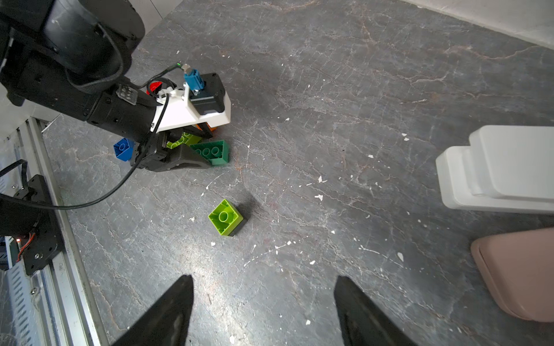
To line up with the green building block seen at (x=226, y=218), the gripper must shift left.
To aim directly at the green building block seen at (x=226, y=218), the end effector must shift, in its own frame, down.
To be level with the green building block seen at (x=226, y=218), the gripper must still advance 15.5 cm.
